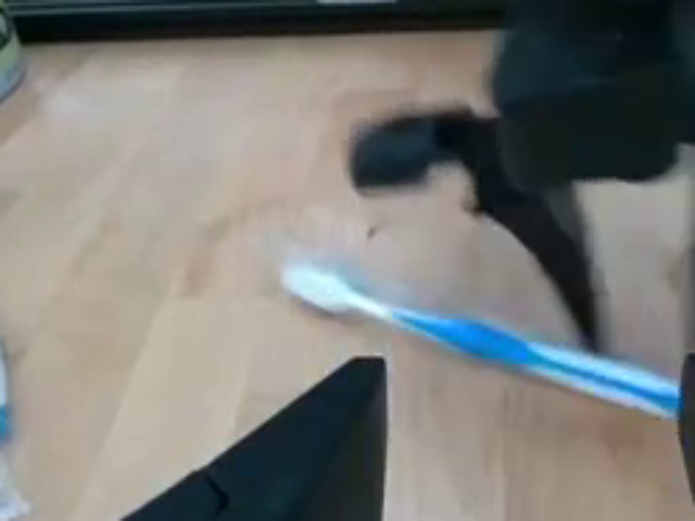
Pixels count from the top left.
distance from the spot at (480, 18) to the spot at (390, 326) (inches)? A rough figure will do. Answer: 10 inches.
Straight-line distance, the spot at (23, 485) to the spot at (334, 9) (inches)? A rough figure will do. Answer: 13 inches.
Given 41 inches, is the spot at (334, 9) nearer the camera than that? Answer: Yes.
Which object has the greater depth, the spot at (40, 12) or the spot at (606, 471)? Answer: The spot at (40, 12).
How far apart, point to point, are the spot at (40, 12) and the spot at (606, 471) (inches)? A rough figure will do. Answer: 18 inches.
Between the spot at (390, 326) and the spot at (480, 18), which is at greater depth? Answer: The spot at (480, 18).
How far is the spot at (23, 485) from where the picture was taken (inches)? A rough figure will do. Answer: 13 inches.
Estimate how far from the lens the spot at (595, 189) is. (in inches) A rough figure will do. Answer: 16 inches.
